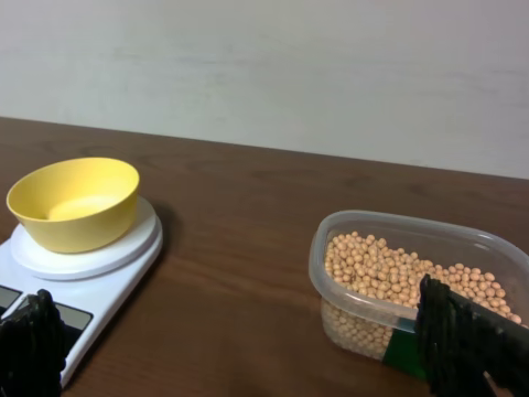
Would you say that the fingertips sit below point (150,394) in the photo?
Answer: No.
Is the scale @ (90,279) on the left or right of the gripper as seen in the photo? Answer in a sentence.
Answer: To reach the scale @ (90,279), the hand has to go left.
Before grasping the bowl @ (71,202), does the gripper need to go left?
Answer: Yes
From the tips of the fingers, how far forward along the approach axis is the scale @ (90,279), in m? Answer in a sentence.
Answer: The approach depth from the fingertips to the scale @ (90,279) is about 0.186 m.
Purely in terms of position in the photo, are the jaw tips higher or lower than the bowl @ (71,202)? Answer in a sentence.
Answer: In the photo, the jaw tips appear lower than the bowl @ (71,202).
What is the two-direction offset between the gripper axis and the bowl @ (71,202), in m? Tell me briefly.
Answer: You'd move 0.171 m to the left and 0.092 m down.
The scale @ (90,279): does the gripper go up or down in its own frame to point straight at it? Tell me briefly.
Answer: Go down.
